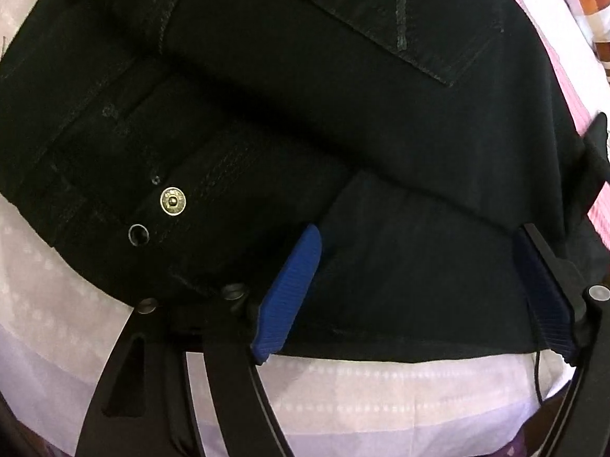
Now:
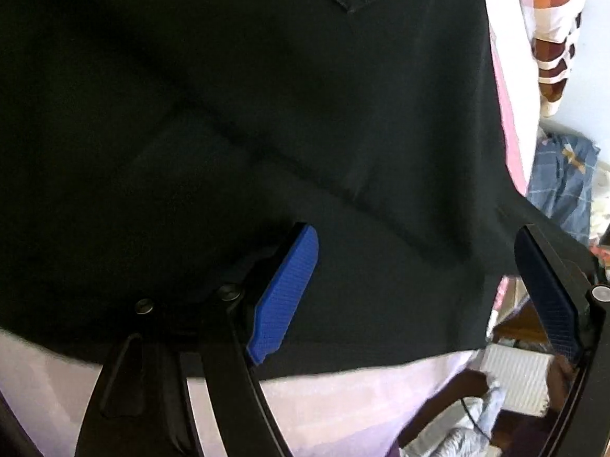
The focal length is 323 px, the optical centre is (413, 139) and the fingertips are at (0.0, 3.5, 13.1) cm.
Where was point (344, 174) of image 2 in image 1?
[466, 197]
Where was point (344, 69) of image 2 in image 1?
[451, 126]
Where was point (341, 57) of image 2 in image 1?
[448, 118]
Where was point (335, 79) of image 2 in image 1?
[447, 134]
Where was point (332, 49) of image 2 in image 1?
[441, 114]
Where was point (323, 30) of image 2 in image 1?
[432, 103]
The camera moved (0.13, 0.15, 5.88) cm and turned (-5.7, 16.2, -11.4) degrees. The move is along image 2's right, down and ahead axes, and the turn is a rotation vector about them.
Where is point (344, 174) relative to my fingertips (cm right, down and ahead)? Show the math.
Same point in image 1: (466, 197)
Lens distortion: too large to triangulate
Estimated depth ≈ 14.1 cm
Right of the camera = (x - centre x) · depth / focal length = (344 - 413) · 14.1 / 323 = -3.0 cm
Down from the camera = (y - centre y) · depth / focal length = (174 - 139) · 14.1 / 323 = 1.5 cm
Offset = (right, down, depth) - fingertips = (-3.0, 1.5, 14.1) - (0.0, 3.5, 13.1) = (-3.0, -2.0, 1.0) cm
Would closing now pinch that exact spot? no
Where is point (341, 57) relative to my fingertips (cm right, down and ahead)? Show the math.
Same point in image 1: (448, 118)
Lens distortion: too large to triangulate
Estimated depth ≈ 12.4 cm
Right of the camera ≈ -2.9 cm
Down from the camera ≈ -3.3 cm
Offset = (right, down, depth) - fingertips = (-2.9, -3.3, 12.4) - (0.0, 3.5, 13.1) = (-2.9, -6.8, -0.7) cm
Would closing now pinch that exact spot? no
